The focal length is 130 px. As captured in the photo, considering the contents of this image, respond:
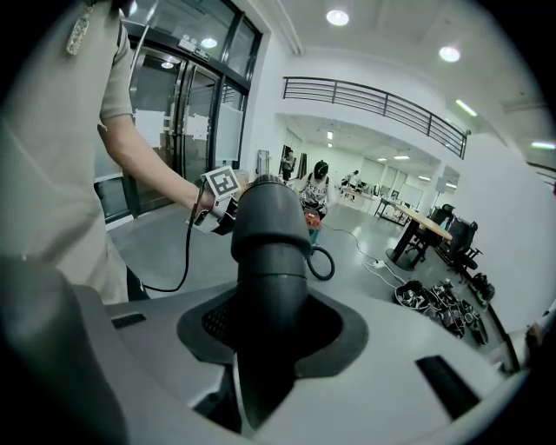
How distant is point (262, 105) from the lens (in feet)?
9.40

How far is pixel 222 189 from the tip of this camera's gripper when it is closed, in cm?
23.5

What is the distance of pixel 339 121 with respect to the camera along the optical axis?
3.08 meters

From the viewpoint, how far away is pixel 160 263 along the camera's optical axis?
996 mm

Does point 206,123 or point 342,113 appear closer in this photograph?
point 206,123

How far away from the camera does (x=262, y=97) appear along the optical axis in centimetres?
271.3

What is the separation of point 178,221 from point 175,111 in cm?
174.6

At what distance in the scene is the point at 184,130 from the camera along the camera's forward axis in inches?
67.53

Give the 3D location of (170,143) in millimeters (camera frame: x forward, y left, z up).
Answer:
(1625, 1686, 1201)

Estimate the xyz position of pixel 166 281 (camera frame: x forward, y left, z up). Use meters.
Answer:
(0.873, 0.932, -0.542)

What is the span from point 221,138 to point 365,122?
3846 mm

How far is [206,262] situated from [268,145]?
156.51 inches

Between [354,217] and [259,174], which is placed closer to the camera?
[354,217]

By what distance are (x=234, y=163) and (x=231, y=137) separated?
0.74 m

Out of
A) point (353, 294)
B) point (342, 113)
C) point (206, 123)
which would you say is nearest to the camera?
point (353, 294)

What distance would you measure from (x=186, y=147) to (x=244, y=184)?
1.59 metres

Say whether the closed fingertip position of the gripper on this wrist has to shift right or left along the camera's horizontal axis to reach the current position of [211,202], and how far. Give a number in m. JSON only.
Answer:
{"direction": "left", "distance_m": 0.141}

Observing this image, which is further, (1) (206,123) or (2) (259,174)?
(2) (259,174)

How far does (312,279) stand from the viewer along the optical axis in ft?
3.92

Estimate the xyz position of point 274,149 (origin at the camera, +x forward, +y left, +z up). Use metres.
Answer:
(4.453, 0.033, 2.470)

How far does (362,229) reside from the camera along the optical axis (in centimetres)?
246.1

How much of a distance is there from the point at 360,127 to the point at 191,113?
422.1 cm

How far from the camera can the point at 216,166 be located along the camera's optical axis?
2850 millimetres

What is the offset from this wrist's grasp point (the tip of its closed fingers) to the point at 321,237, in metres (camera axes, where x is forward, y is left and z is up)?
(1.825, -0.709, -0.247)

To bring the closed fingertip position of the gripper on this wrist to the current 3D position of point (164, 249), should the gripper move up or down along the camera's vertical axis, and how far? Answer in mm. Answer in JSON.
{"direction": "down", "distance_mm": 291}

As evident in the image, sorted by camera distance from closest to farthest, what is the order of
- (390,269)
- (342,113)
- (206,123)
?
(390,269)
(206,123)
(342,113)

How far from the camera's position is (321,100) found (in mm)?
2996
